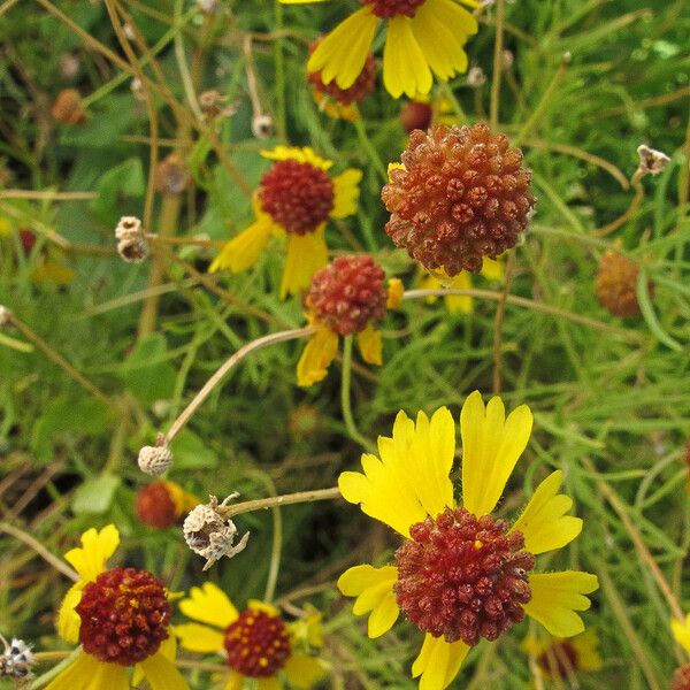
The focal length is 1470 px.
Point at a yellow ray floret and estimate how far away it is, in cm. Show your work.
Location: (490, 450)
Endpoints: (477, 515), (499, 398)
Size in pixels = sqrt((499 - 477)^2 + (515 - 398)^2) = 119 px
Real size: about 1.2 cm
Depth = focal length * real size / size in pixels = 1470 * 1.2 / 119 = 14.8 cm
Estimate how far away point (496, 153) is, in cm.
14.7
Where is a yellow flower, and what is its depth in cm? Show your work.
Location: (114, 622)
Endpoints: (90, 529), (128, 689)
Size in pixels = sqrt((128 - 90)^2 + (689 - 529)^2) = 164 px
Real size: about 1.8 cm
Depth = focal length * real size / size in pixels = 1470 * 1.8 / 164 = 16.1 cm
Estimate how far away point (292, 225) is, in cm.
19.0
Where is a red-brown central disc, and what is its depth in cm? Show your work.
Location: (462, 576)
Endpoints: (396, 562), (530, 591)
Size in pixels = sqrt((530 - 396)^2 + (591 - 562)^2) = 137 px
Real size: about 1.4 cm
Depth = focal length * real size / size in pixels = 1470 * 1.4 / 137 = 15.0 cm
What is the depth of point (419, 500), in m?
0.15
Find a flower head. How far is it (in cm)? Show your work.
Location: (462, 541)
Endpoints: (435, 412), (483, 637)
Size in pixels = sqrt((483 - 435)^2 + (637 - 412)^2) = 230 px
Real size: about 2.3 cm
Depth = focal length * real size / size in pixels = 1470 * 2.3 / 230 = 14.7 cm
